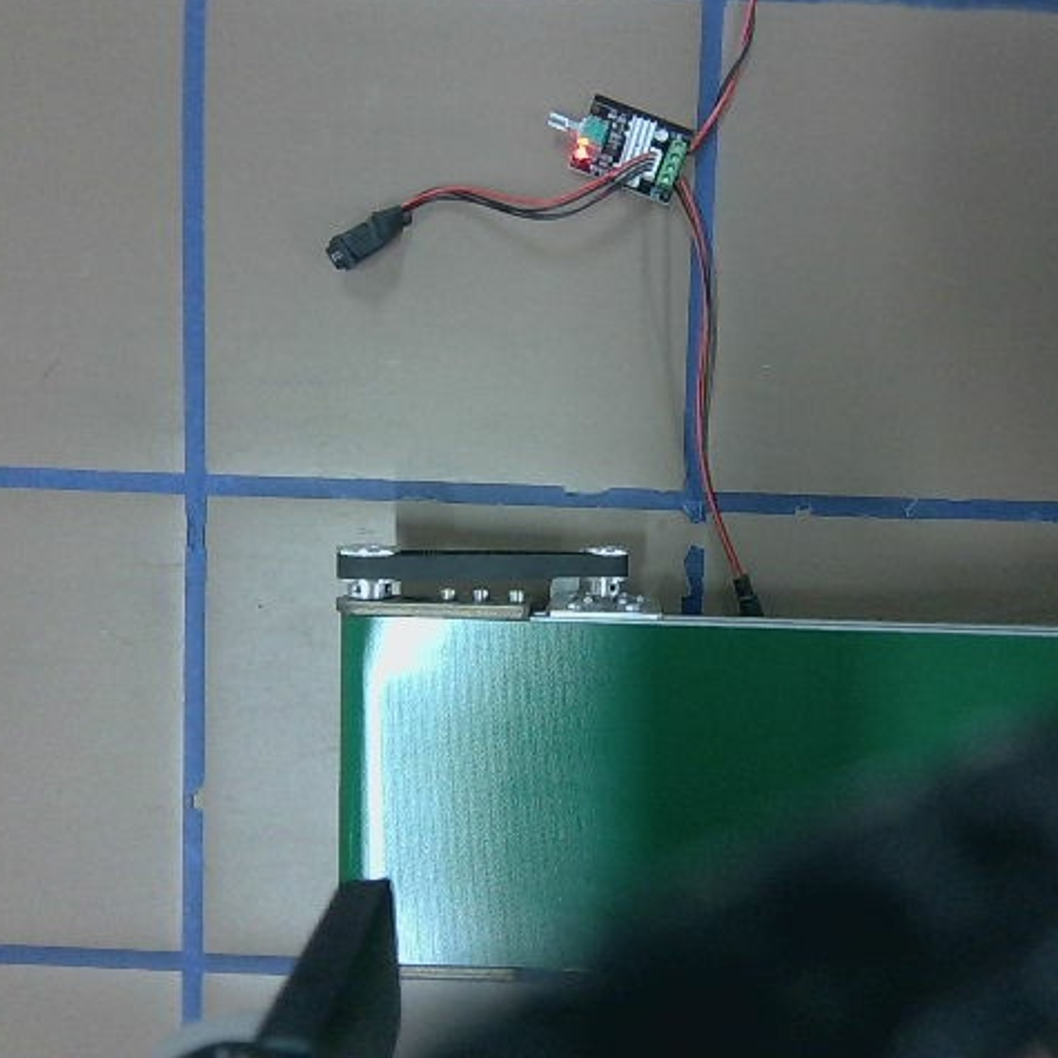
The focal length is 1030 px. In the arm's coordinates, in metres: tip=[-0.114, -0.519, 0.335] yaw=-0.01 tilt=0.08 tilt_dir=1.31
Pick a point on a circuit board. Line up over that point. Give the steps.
Circuit board: at (611, 134)
Where the gripper would land: (643, 641)
Error right in the picture ≈ -0.009 m
Error up in the picture ≈ 0.227 m
Picture right, in the arm's axes = (cos(yaw), sin(yaw)) = (cos(-0.01), sin(-0.01)) = (1.000, -0.010)
Picture up, in the arm's axes = (-sin(yaw), cos(yaw)) = (0.010, 1.000)
Move = error right × picture right + error up × picture up = -0.009 × (1.000, -0.010) + 0.227 × (0.010, 1.000) = (-0.007, 0.227) m
Target = tip + move = (-0.114, -0.519) + (-0.007, 0.227) = (-0.121, -0.292) m
Length of the move = √((-0.007)² + 0.227²) = 0.227 m
Lined up before the move (within 0.02 m)? 0.227 ≥ 0.02, so no
